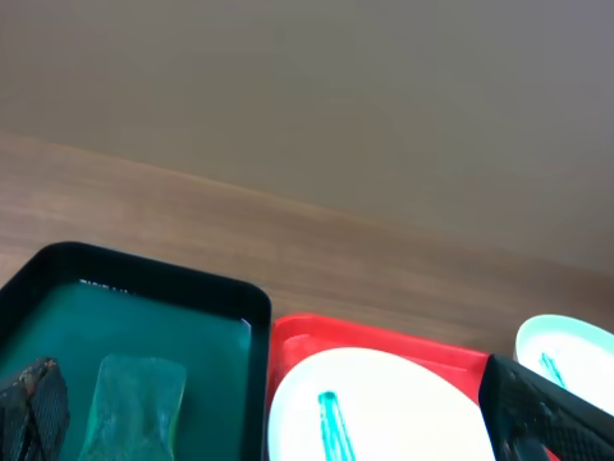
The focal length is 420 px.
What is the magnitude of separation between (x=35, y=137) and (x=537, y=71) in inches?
26.72

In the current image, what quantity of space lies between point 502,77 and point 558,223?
26.9 centimetres

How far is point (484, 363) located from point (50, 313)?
0.382 meters

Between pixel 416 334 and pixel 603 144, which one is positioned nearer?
pixel 416 334

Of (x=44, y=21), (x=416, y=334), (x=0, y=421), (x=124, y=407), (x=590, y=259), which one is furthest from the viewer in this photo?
(x=590, y=259)

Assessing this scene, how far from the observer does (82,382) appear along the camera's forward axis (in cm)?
26.0

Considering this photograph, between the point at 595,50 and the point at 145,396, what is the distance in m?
0.650

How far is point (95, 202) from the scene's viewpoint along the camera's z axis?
453 mm

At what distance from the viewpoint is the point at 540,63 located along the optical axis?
0.557m

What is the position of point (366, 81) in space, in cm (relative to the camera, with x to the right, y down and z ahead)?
(7.6, -19.4, 54.8)

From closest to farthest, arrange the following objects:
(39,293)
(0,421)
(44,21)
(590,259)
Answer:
(0,421) < (39,293) < (44,21) < (590,259)

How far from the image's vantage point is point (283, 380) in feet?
0.950

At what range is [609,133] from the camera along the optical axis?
0.617 metres

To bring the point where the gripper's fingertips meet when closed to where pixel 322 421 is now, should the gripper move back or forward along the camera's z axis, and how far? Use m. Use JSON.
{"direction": "forward", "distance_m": 0.201}

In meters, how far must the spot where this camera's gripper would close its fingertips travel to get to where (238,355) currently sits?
0.243

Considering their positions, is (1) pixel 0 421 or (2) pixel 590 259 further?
(2) pixel 590 259

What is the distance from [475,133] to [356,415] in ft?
1.452

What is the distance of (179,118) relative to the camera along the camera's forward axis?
1.799 feet

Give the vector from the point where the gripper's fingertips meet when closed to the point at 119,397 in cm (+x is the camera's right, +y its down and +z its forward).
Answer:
(-10.1, 6.3, 13.8)

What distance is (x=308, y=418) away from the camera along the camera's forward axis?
296mm

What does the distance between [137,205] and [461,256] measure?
46.0 centimetres

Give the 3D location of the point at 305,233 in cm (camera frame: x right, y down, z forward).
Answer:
(-0.4, 0.4, 54.3)

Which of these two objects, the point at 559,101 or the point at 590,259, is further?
the point at 590,259

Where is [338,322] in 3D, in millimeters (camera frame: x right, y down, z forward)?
(28, 83, 381)

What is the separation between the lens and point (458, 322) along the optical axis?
474mm

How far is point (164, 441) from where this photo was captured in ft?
0.730

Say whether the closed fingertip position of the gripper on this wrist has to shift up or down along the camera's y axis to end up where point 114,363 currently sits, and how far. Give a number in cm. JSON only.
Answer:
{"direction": "down", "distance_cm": 4.8}
